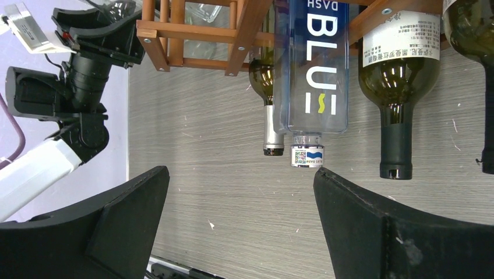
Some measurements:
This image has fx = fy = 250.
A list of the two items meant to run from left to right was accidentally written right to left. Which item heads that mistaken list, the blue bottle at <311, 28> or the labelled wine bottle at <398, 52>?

The labelled wine bottle

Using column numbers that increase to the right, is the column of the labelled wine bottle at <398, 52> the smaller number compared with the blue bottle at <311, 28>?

No

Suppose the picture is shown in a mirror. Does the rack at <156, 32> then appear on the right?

Yes

